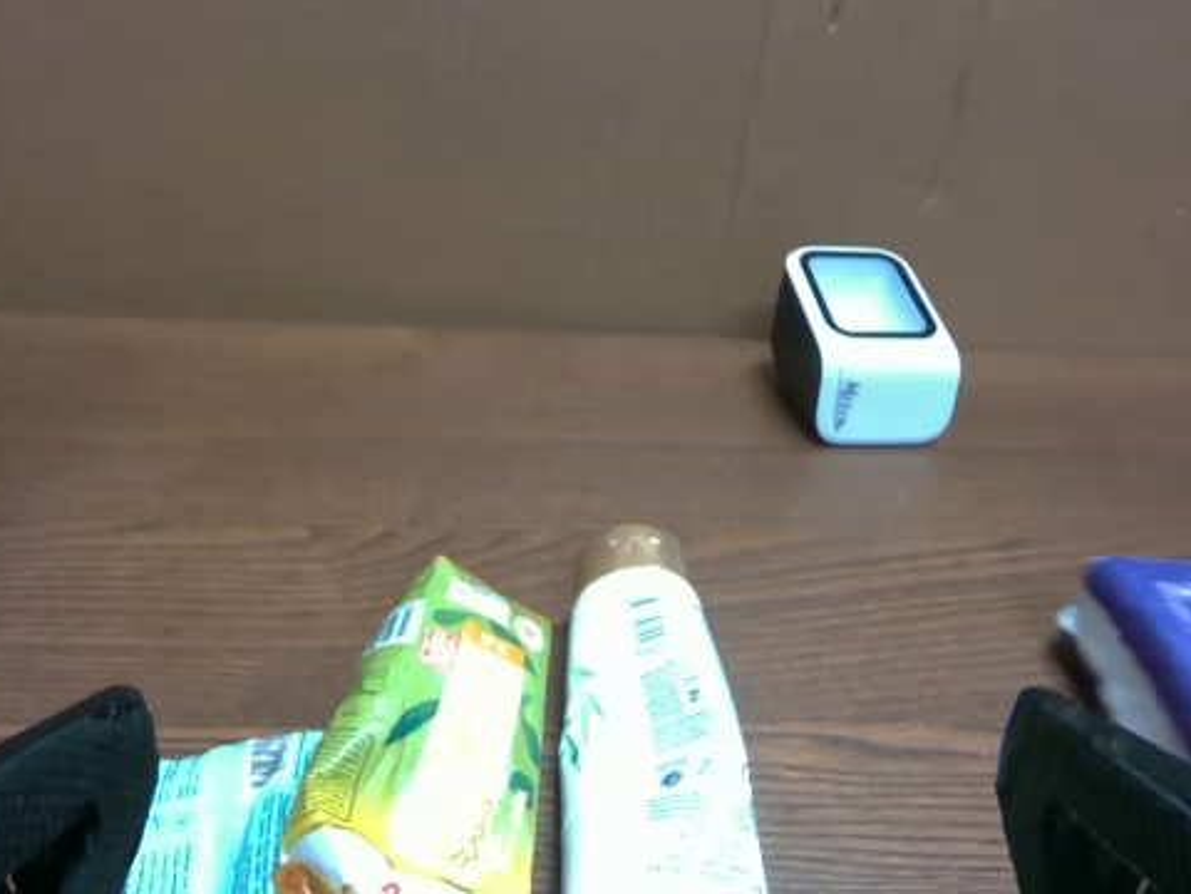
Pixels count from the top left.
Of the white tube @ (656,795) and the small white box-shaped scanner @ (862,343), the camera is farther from the small white box-shaped scanner.
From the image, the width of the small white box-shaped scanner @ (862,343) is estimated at 4.3 in.
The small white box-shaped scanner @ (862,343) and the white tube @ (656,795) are 13.0 in apart.
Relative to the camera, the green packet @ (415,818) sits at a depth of 8.7 in.
